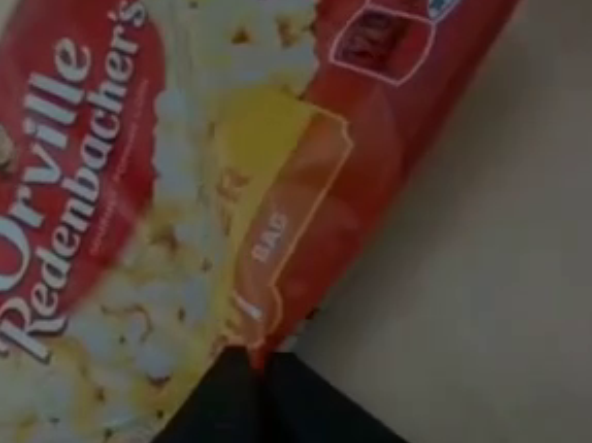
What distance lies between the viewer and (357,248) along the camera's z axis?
10.2 cm

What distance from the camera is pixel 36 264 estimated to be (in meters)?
0.123

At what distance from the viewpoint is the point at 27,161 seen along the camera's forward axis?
128 mm

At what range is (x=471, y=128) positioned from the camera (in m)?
0.121

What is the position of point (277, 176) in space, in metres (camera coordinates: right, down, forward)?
(-0.003, -0.007, 0.103)

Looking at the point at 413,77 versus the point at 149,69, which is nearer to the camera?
the point at 413,77

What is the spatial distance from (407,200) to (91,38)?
0.068 meters

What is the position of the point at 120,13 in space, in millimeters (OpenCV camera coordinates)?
(-34, -40, 128)

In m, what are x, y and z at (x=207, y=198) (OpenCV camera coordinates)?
(-0.015, -0.004, 0.111)

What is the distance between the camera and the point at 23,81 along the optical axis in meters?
0.133

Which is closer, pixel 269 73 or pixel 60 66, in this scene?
pixel 269 73

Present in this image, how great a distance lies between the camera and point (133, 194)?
0.120 m

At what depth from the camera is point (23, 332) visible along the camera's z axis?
0.120 meters

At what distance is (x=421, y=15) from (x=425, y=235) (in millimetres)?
36

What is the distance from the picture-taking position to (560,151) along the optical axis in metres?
0.116

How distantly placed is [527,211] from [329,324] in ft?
0.121

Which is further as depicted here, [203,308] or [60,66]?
[60,66]

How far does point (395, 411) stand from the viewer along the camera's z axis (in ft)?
0.357

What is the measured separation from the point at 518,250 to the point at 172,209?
0.188ft
